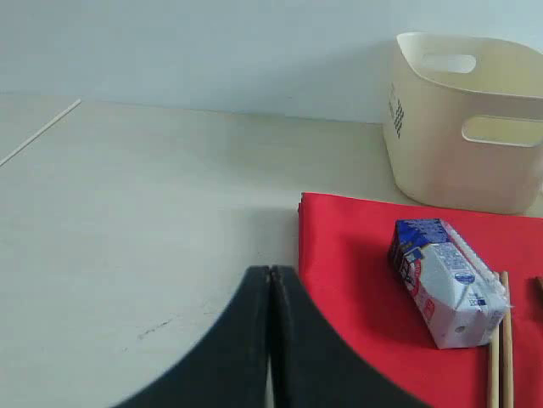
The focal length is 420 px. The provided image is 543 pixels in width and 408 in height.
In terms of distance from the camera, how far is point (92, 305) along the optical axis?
0.347m

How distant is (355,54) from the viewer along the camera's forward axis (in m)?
0.623

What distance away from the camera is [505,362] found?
0.306 metres

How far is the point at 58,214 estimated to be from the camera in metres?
0.444

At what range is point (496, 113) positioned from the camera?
396mm

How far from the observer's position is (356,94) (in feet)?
2.154

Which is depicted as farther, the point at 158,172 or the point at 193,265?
the point at 158,172

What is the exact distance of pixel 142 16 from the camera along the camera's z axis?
617 millimetres

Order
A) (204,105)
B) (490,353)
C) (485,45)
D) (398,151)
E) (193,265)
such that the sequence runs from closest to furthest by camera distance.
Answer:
(490,353) < (193,265) < (398,151) < (485,45) < (204,105)

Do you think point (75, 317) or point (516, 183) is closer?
point (75, 317)

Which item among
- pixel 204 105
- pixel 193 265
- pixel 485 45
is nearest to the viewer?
pixel 193 265

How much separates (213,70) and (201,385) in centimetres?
63.1

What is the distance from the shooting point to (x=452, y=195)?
0.466 m

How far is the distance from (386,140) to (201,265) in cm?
34.5

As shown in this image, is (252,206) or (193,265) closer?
(193,265)

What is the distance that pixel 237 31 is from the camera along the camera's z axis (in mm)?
617

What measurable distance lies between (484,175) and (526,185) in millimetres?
46

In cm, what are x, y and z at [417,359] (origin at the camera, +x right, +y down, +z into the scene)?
(10.8, 12.8, 31.1)

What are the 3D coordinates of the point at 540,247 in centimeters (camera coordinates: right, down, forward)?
(26.7, 6.2, 41.7)

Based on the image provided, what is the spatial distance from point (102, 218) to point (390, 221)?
11.89 inches

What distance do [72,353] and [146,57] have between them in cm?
47.0

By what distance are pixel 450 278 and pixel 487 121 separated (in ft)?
1.290

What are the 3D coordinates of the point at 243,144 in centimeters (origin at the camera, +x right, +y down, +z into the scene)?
(-3.7, -5.8, 59.7)
